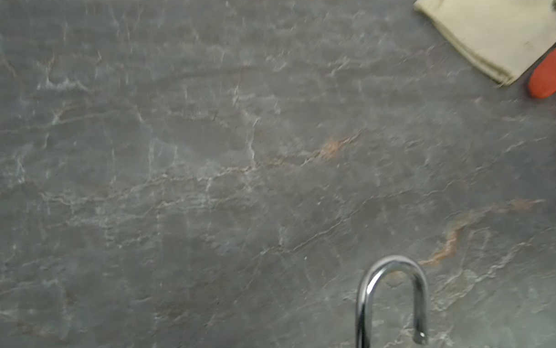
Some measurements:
1. please estimate depth for pixel x=128, y=154
I need it in cm.
Somewhere near 23.5 centimeters.
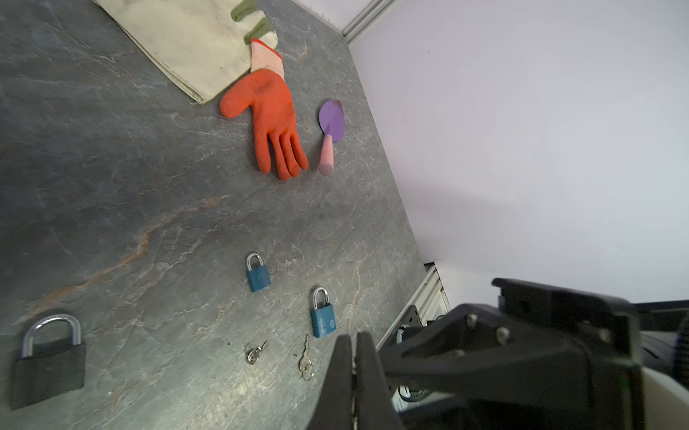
2. please estimate depth for pixel x=214, y=141
I need it in cm.
Somewhere near 31.1 centimeters.
